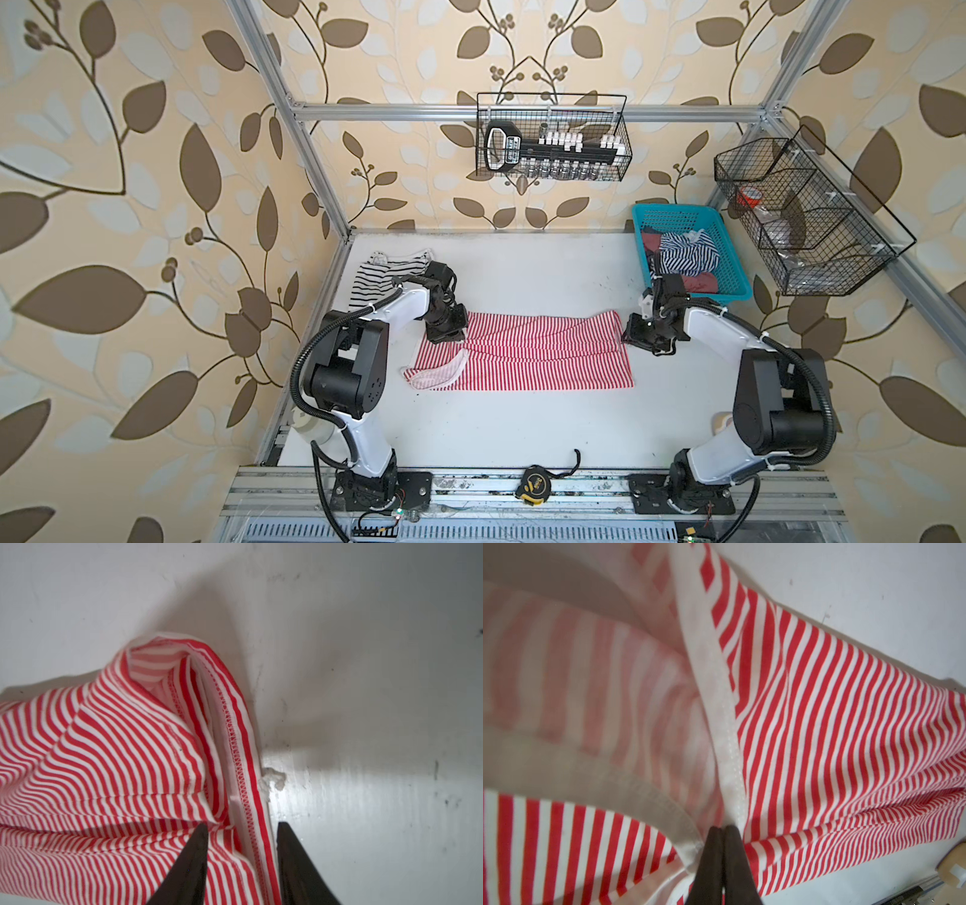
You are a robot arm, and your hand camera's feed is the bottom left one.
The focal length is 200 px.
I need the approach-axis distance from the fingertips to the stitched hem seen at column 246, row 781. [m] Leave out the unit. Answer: 0.036
